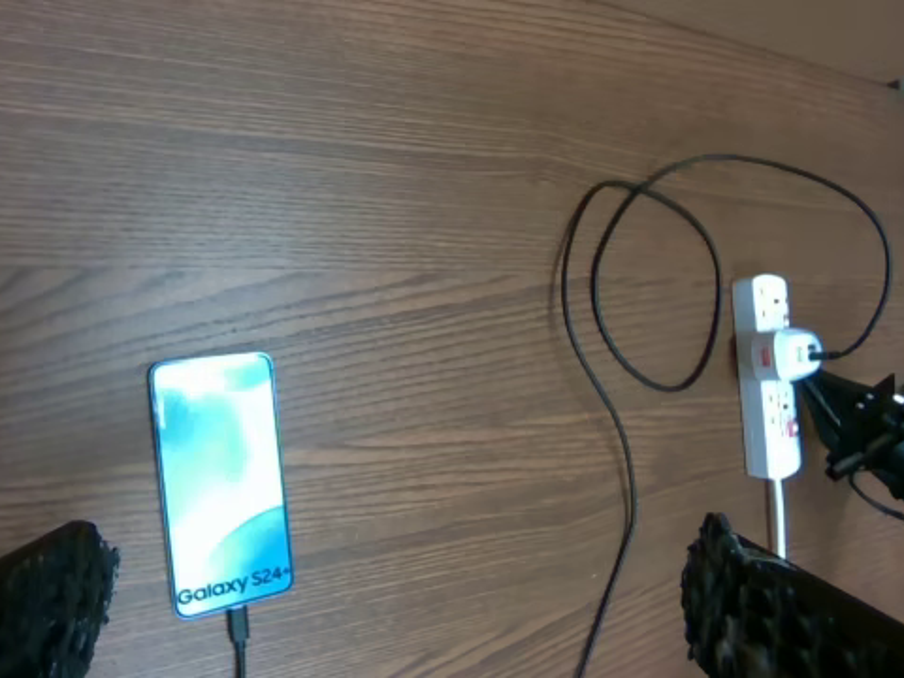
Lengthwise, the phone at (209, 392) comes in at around 15.8 centimeters.
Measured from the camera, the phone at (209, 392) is 38.3 centimeters away.
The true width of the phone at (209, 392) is 7.3 centimeters.
